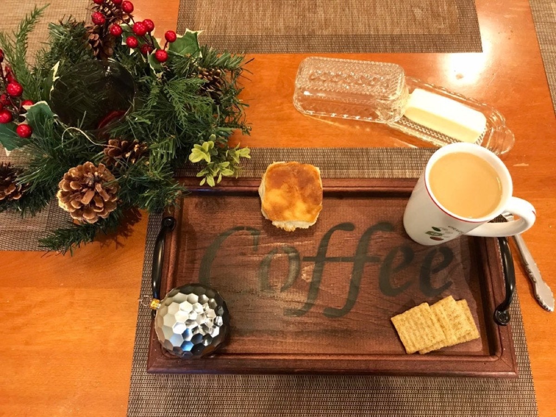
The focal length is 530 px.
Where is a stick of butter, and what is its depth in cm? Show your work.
Location: (445, 116)
Endpoints: (408, 101), (484, 130)
Size in pixels = √((484 − 408)² + (130 − 101)²) = 81 px
Physical size ≈ 9.9 cm
Distance = focal length × physical size / size in pixels = 530 × 9.9 / 81 = 64.8 cm
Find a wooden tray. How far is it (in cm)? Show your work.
Location: (331, 284)
Endpoints: (164, 264), (495, 306)
Size in pixels = √((495 − 164)² + (306 − 264)²) = 334 px
Physical size ≈ 36.9 cm
Distance = focal length × physical size / size in pixels = 530 × 36.9 / 334 = 58.6 cm
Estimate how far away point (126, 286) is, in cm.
61.2
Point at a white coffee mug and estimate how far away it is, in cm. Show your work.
Location: (453, 224)
Endpoints: (403, 213), (527, 201)
Size in pixels = √((527 − 403)² + (213 − 201)²) = 125 px
Physical size ≈ 12.3 cm
Distance = focal length × physical size / size in pixels = 530 × 12.3 / 125 = 52.2 cm
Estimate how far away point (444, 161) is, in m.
0.529
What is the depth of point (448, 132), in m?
0.654
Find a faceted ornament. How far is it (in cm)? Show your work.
Location: (192, 320)
Endpoints: (160, 342), (223, 300)
Size in pixels = √((223 − 160)² + (342 − 300)²) = 76 px
Physical size ≈ 7.5 cm
Distance = focal length × physical size / size in pixels = 530 × 7.5 / 76 = 52.3 cm
